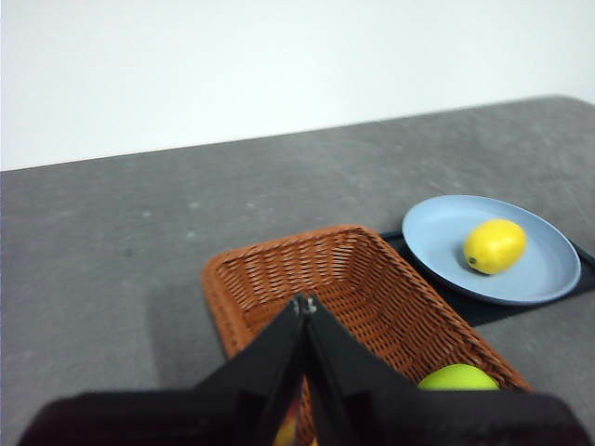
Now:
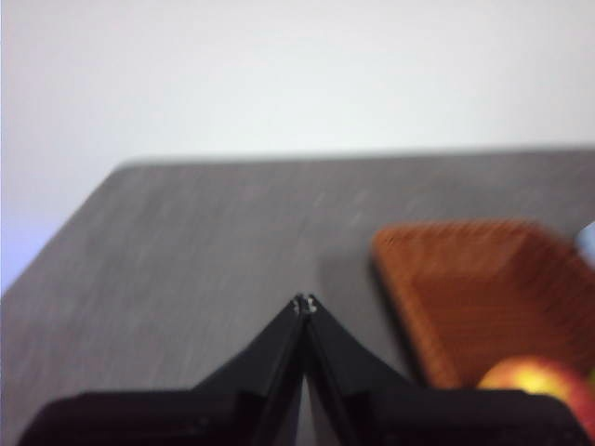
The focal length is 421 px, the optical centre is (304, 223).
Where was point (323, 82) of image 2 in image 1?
[131, 73]
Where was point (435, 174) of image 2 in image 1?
[271, 167]
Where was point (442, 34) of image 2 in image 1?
[257, 17]
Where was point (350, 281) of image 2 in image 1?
[187, 317]
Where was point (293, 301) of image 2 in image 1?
on the gripper
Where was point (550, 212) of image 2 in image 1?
[378, 197]
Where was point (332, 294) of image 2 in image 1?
[168, 339]
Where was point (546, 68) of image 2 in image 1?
[361, 49]
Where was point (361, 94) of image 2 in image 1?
[179, 85]
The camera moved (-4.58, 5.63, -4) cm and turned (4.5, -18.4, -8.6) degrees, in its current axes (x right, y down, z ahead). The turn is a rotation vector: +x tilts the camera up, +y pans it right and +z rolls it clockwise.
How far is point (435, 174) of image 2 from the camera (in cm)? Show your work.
Same point in image 1: (271, 167)
Lens distortion: small
Corrected for the turn = (271, 167) rotated by (-4.5, 18.4, 8.6) degrees = (414, 205)
Parallax in y = 205 - 174 = 31 px
Pixels from centre = 205 - 223 = -18 px
Depth = (focal length · move down - pixels from centre · move ahead) / parallax = (421 · 5.63 - (-18) · (-4)) / 31 = (2370.23 - 72) / 31 = 2298.23 / 31 = 74.1 cm
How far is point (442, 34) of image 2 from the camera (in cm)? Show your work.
Same point in image 1: (257, 17)
Lens distortion: small
Corrected for the turn = (257, 17) rotated by (-4.5, 18.4, 8.6) degrees = (422, 57)
Parallax in y = 57 - 34 = 23 px
Pixels from centre = 57 - 223 = -166 px
Depth = (focal length · move down - pixels from centre · move ahead) / parallax = (421 · 5.63 - (-166) · (-4)) / 23 = (2370.23 - 664) / 23 = 1706.23 / 23 = 74.2 cm
